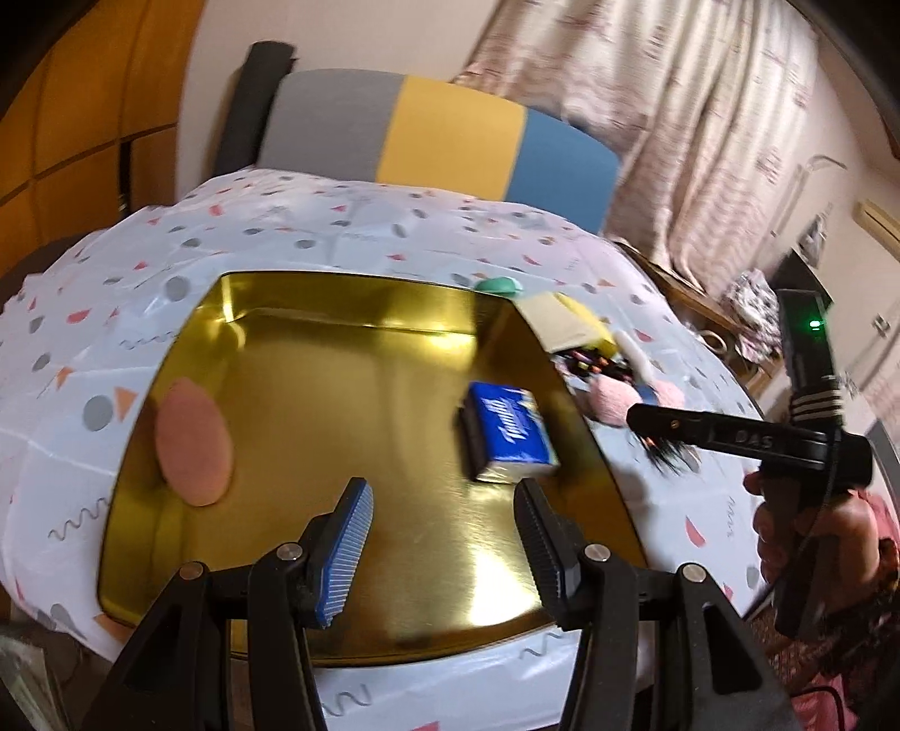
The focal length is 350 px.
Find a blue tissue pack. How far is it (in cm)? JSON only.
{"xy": [511, 447], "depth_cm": 21.8}
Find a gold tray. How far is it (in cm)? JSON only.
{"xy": [332, 379], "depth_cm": 26.3}
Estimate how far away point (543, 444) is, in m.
0.230
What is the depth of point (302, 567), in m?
0.071
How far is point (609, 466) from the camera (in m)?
0.198
